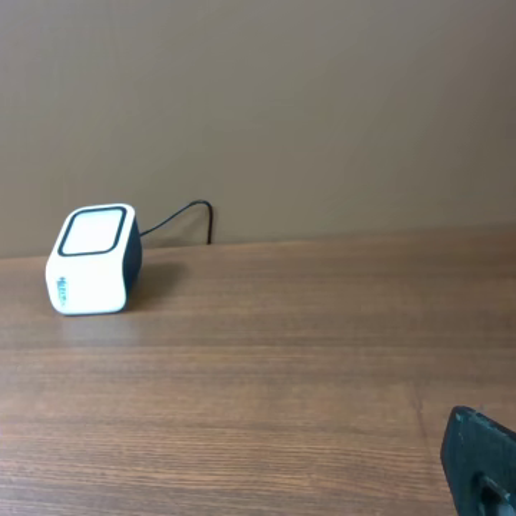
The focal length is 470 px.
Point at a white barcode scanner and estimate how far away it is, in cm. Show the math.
Position in the image: (95, 260)
Endpoints: (49, 259), (141, 259)
Apparent span = 141 − 49 = 92 px
Physical span ≈ 10.2 cm
Depth = focal length × physical span / apparent span = 470 × 10.2 / 92 = 52.1 cm
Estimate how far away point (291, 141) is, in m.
0.573
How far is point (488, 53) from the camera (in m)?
0.501
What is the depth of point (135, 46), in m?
0.550
